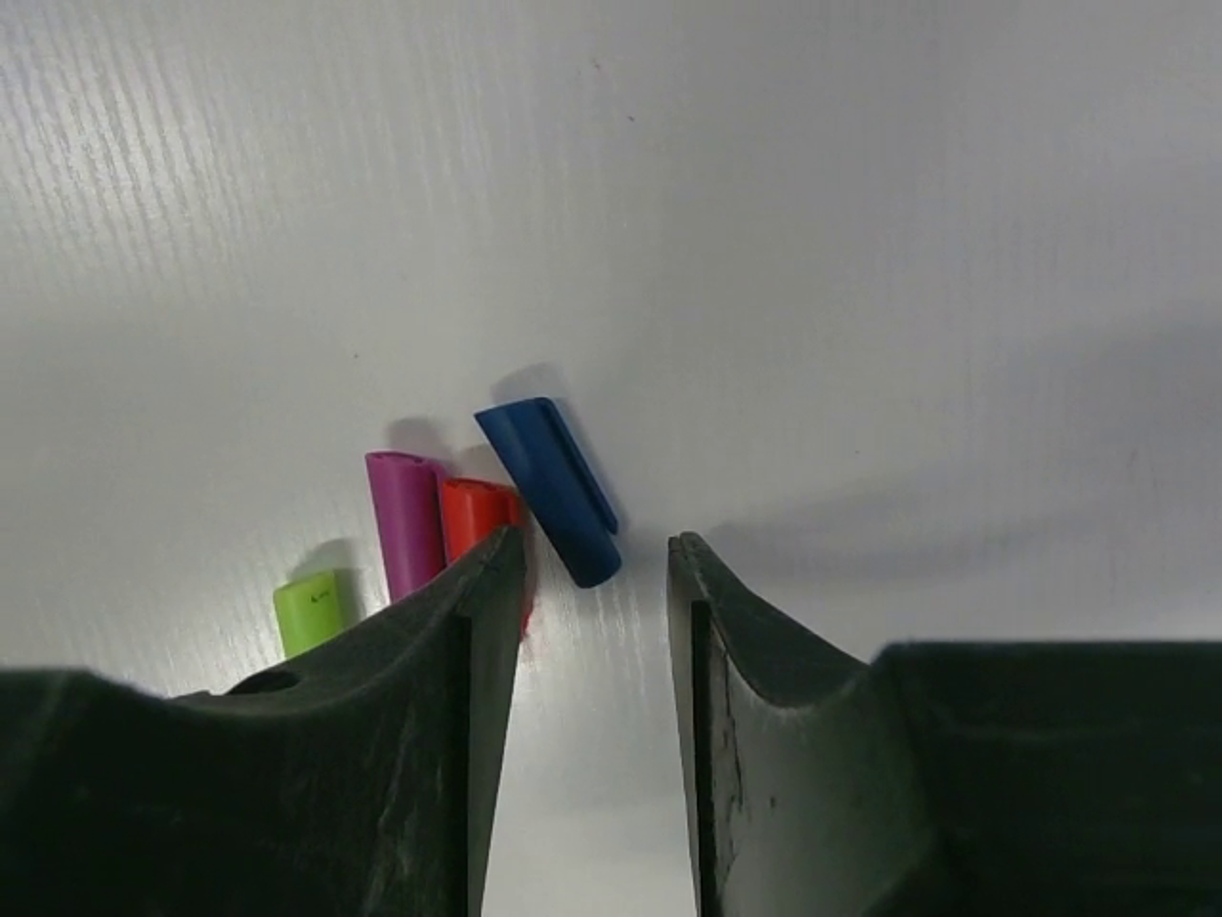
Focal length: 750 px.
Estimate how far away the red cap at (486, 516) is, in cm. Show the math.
Real size ≈ 1.6 cm
Edges: (444, 521), (522, 513)
Apparent size = √((522 - 444)² + (521 - 513)²) = 78 px
Depth = focal length × real size / apparent size = 750 × 1.6 / 78 = 15.4 cm
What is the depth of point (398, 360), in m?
0.151
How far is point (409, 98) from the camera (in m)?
0.139
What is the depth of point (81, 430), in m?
0.155
